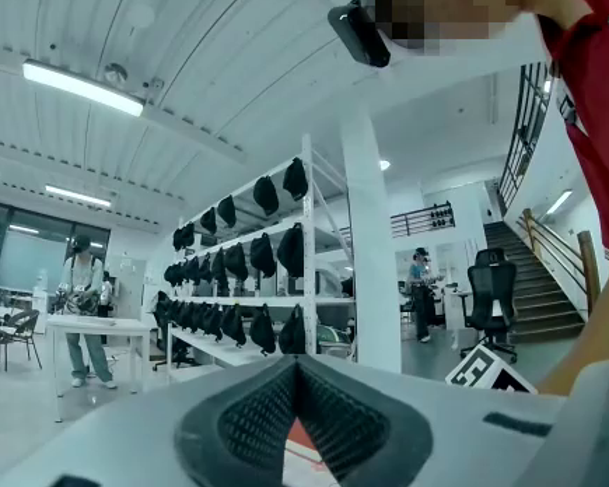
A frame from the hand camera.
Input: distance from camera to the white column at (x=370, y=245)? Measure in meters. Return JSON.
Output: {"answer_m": 1.40}
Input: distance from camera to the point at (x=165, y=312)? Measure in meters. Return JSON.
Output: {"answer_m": 2.02}
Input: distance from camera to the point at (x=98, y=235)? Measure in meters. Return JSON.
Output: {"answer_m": 3.55}
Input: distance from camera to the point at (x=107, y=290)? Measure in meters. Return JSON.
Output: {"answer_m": 2.99}
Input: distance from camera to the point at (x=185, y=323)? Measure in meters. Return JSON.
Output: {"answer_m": 1.61}
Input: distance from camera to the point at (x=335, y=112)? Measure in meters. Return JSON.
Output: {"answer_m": 2.13}
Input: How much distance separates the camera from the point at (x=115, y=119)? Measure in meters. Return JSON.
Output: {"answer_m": 1.77}
